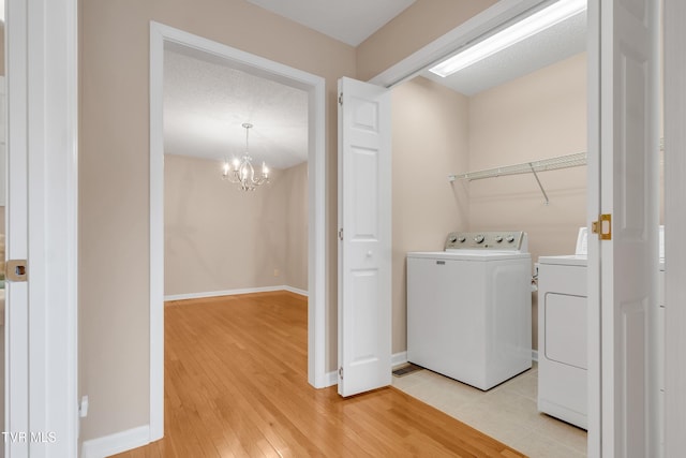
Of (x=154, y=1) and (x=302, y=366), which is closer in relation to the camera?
(x=154, y=1)

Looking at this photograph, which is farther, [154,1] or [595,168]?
[154,1]

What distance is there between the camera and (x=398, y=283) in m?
2.76

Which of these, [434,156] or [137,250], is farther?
[434,156]

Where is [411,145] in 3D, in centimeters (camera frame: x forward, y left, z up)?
(292, -62, 77)

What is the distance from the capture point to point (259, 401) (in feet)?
6.71

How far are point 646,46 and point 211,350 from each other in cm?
347

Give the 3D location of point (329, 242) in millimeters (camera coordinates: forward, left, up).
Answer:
(2316, 97, -101)

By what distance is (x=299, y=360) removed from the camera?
2.74 metres

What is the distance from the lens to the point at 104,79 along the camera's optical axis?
1.57 m

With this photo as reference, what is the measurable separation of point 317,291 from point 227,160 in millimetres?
4324

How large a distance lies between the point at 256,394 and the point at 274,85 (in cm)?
268

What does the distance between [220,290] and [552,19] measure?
5905 mm

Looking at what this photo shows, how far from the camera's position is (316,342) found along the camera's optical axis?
2.25 m

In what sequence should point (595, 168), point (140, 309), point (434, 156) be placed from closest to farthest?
point (595, 168) → point (140, 309) → point (434, 156)

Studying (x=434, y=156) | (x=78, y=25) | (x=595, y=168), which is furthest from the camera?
(x=434, y=156)

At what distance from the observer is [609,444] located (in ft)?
3.20

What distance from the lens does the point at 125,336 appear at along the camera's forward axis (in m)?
1.59

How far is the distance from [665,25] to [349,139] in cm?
152

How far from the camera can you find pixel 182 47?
1.81m

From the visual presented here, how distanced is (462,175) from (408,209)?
2.28ft

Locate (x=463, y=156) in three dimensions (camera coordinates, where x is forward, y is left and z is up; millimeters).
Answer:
(3346, -1266, 765)

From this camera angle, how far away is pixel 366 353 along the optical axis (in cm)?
221
